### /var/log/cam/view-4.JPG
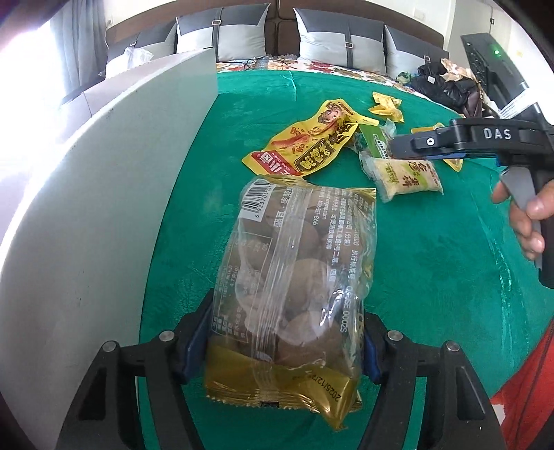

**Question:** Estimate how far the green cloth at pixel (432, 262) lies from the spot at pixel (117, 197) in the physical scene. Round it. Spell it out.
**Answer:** twenty-three centimetres

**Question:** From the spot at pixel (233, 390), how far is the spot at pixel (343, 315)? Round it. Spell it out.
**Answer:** six centimetres

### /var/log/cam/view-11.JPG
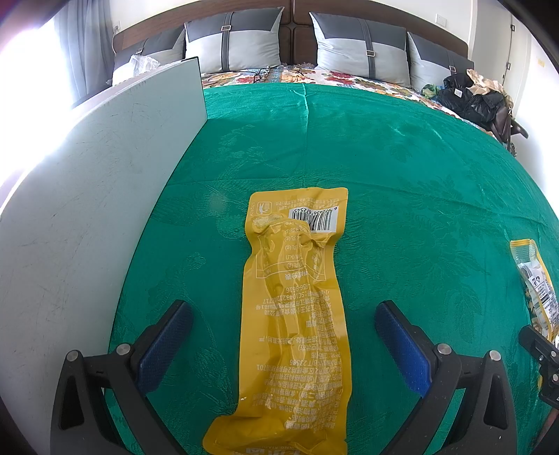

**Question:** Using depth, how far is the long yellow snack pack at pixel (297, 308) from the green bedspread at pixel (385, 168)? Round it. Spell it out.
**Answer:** seventeen centimetres

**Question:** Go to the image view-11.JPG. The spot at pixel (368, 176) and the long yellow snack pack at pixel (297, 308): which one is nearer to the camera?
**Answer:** the long yellow snack pack at pixel (297, 308)

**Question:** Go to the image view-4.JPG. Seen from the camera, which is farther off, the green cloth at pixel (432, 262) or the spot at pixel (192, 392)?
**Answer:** the green cloth at pixel (432, 262)

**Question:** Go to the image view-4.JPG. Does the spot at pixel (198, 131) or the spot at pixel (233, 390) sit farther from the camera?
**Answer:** the spot at pixel (198, 131)

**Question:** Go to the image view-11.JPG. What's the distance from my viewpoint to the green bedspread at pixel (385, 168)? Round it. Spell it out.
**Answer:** nineteen centimetres

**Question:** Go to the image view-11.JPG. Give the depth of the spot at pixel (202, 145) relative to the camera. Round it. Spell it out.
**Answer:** twenty-two centimetres

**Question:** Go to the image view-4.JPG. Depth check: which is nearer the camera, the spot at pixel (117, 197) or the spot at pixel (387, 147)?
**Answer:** the spot at pixel (117, 197)

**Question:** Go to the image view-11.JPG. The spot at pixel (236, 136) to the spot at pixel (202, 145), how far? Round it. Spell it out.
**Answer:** four centimetres

